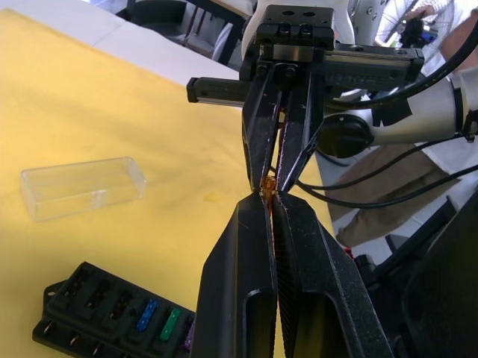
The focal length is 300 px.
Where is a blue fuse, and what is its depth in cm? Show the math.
Pixel: (146, 315)
Edge pixels: (139, 331), (154, 300)
Size in the image = √((154 - 139)² + (331 - 300)²) = 34 px
Actual size ≈ 2.0 cm
Depth = focal length × actual size / size in the image = 300 × 2.0 / 34 = 17.6 cm
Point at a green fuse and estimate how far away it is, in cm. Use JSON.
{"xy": [170, 324], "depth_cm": 18.2}
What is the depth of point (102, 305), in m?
0.177
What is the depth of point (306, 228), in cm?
7.1
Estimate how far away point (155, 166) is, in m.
0.319
